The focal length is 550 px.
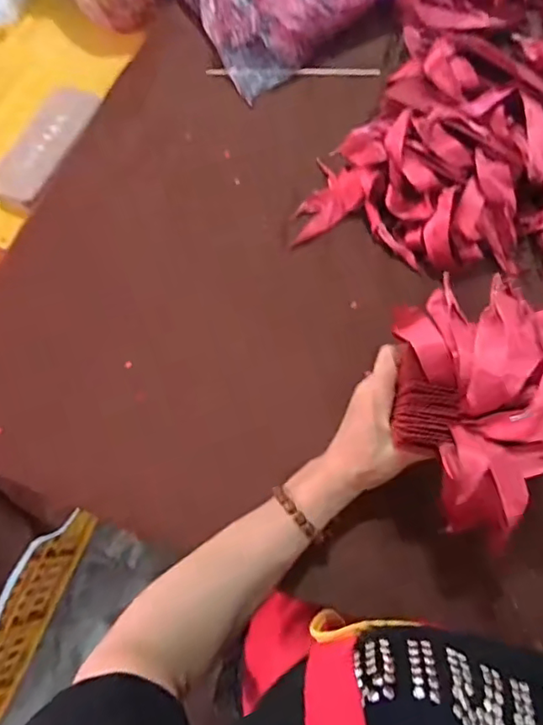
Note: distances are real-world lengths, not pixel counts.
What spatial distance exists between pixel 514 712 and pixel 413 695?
0.178ft

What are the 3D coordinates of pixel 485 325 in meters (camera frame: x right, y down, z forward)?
(0.133, -0.024, 0.329)

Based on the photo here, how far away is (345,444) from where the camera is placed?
0.42 m

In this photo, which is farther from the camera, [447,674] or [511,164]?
[511,164]

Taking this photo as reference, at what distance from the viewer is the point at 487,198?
46.3 centimetres

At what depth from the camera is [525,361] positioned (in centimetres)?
31.7

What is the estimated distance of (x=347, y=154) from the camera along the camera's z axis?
1.635 feet

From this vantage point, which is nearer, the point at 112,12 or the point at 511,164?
the point at 511,164

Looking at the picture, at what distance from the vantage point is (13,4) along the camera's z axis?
753 mm

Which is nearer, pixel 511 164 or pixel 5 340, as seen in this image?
pixel 511 164

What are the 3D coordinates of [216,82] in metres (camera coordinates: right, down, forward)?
(-0.062, -0.326, 0.612)

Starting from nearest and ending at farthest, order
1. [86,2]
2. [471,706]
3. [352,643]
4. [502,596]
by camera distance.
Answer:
1. [471,706]
2. [352,643]
3. [502,596]
4. [86,2]

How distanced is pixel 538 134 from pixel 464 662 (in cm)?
43.6

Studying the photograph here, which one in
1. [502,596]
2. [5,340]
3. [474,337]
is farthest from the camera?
[5,340]

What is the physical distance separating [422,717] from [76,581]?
0.90 m

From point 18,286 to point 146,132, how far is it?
0.23 m

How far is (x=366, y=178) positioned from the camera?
1.651 feet

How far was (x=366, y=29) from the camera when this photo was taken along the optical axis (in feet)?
2.08

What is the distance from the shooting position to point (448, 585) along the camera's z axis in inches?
17.54

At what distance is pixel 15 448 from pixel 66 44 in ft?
1.85

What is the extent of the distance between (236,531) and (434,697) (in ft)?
0.66

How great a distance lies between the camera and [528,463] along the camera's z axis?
1.078ft

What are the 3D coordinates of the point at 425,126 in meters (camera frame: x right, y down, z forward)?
(0.140, -0.213, 0.464)
